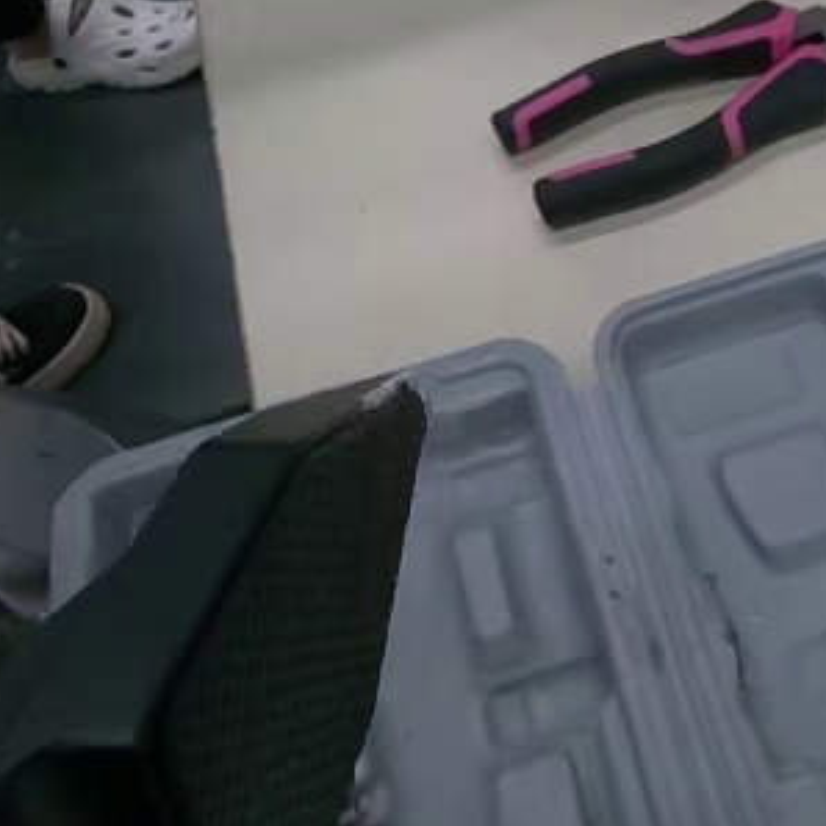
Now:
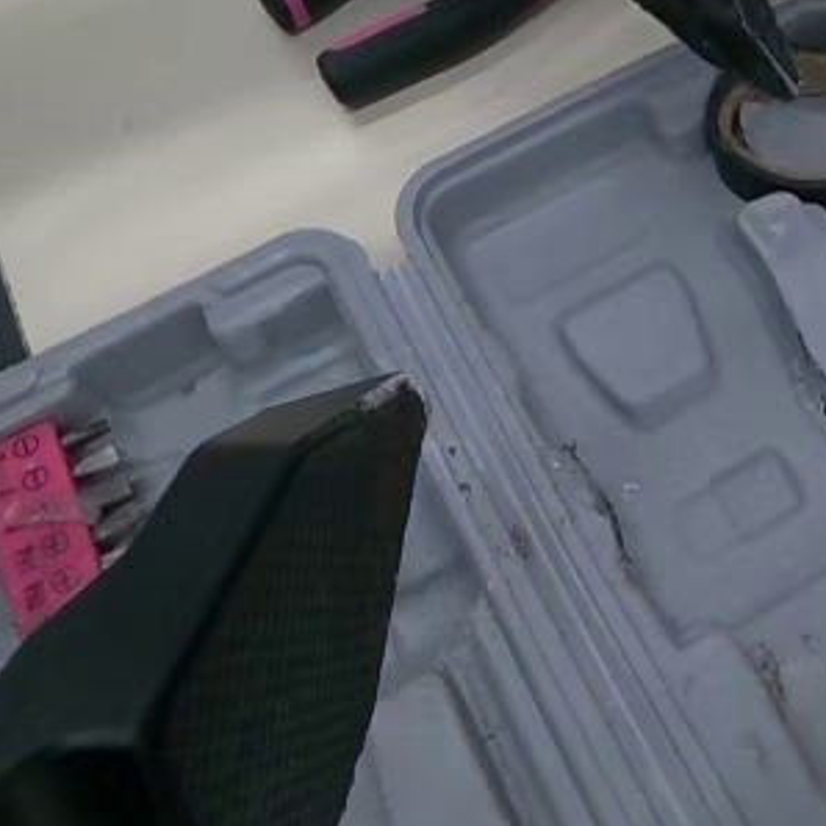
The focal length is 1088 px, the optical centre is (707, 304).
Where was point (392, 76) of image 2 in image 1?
[595, 205]
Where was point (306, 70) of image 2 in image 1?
[521, 191]
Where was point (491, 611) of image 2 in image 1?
[620, 710]
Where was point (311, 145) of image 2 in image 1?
[521, 261]
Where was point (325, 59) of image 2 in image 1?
[541, 186]
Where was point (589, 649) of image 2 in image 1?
[699, 763]
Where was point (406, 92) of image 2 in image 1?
[605, 221]
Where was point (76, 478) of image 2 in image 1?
hidden
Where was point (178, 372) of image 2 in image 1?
hidden
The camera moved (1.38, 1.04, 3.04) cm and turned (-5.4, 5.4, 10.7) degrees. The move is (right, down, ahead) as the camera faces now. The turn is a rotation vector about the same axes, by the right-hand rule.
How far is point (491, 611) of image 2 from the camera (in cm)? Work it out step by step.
Same point in image 1: (620, 710)
Lens distortion: small
With the camera's turn undone = (620, 710) rotated by (5.4, -5.4, -10.7) degrees = (587, 618)
Shift in x = 587 - 491 = 96 px
Pixels from centre = 587 - 707 = -120 px
Depth = (focal length * move right - pixels from centre * move ahead) / shift = (1088 * 1.38 - (-120) * 3.04) / 96 = (1501.44 - (-364.8)) / 96 = 1866.24 / 96 = 19.4 cm
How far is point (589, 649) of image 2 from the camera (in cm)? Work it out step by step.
Same point in image 1: (699, 763)
Lens distortion: small
With the camera's turn undone = (699, 763) rotated by (5.4, -5.4, -10.7) degrees = (672, 651)
Shift in x = 672 - 589 = 83 px
Pixels from centre = 672 - 707 = -35 px
Depth = (focal length * move right - pixels from centre * move ahead) / shift = (1088 * 1.38 - (-35) * 3.04) / 83 = (1501.44 - (-106.4)) / 83 = 1607.84 / 83 = 19.4 cm
